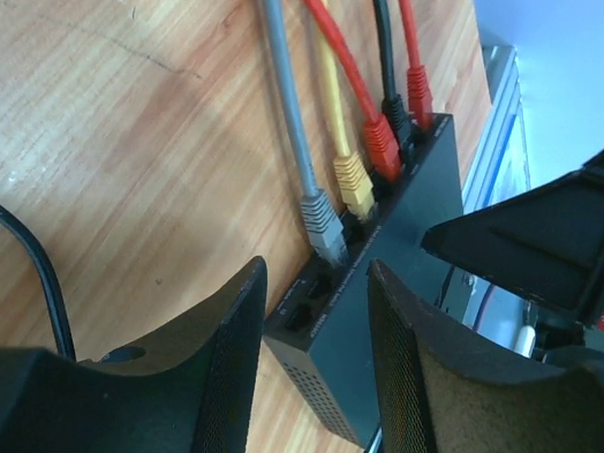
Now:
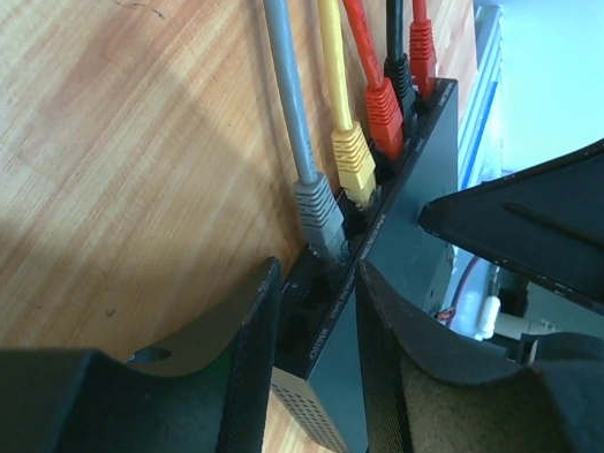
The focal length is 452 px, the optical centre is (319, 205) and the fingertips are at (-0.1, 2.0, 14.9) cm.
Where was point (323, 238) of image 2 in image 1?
[324, 242]
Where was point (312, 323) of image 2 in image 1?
[315, 310]
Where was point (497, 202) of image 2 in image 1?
[486, 227]
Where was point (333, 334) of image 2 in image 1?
[331, 320]
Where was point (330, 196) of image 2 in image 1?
[329, 208]
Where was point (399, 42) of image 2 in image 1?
[392, 85]
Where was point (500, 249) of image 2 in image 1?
[489, 267]
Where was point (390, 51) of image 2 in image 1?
[386, 92]
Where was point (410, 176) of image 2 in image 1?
[405, 195]
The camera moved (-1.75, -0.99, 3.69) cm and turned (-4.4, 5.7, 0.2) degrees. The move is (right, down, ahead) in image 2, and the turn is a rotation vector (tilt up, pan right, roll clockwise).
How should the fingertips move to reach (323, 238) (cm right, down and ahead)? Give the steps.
Same point in image 1: (324, 242)
Lens distortion: small
With the camera's turn undone = (324, 242) rotated by (4.4, -5.7, -0.2) degrees = (279, 207)
Disparity in x = 279 − 323 = -44 px
Pixels from centre = 279 − 319 = -40 px
Depth = (focal length × move right − pixels from centre × move ahead) ÷ disparity = (452 × (-1.75) − (-40) × 3.69) ÷ (-44) = (-791 − (-147.6)) ÷ (-44) = -643.4 ÷ (-44) = 14.6 cm
Right of the camera = (x − centre x) × depth ÷ focal length = (323 − 319) × 14.6 ÷ 452 = 0.1 cm
Down from the camera = (y − centre y) × depth ÷ focal length = (238 − 205) × 14.6 ÷ 452 = 1.1 cm
Offset = (right, down, depth) − fingertips = (0.1, 1.1, 14.6) − (-0.1, 2.0, 14.9) = (0.2, -0.9, -0.3) cm
Would closing now pinch that exact spot? maybe
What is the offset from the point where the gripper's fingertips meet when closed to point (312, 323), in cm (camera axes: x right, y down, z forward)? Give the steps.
Same point in image 1: (315, 310)
Lens distortion: small
With the camera's turn undone = (315, 310) rotated by (4.4, -5.7, -0.2) degrees = (271, 275)
Disparity in y = 275 − 323 = -48 px
Pixels from centre = 275 − 205 = 70 px
Depth = (focal length × move down − pixels from centre × move ahead) ÷ disparity = (452 × (-0.99) − 70 × 3.69) ÷ (-48) = (-447.48 − 258.3) ÷ (-48) = -705.78 ÷ (-48) = 14.7 cm
Right of the camera = (x − centre x) × depth ÷ focal length = (312 − 319) × 14.7 ÷ 452 = -0.2 cm
Down from the camera = (y − centre y) × depth ÷ focal length = (323 − 205) × 14.7 ÷ 452 = 3.8 cm
Offset = (right, down, depth) − fingertips = (-0.2, 3.8, 14.7) − (-0.1, 2.0, 14.9) = (-0.1, 1.8, -0.2) cm
Would closing now pinch that exact spot? maybe
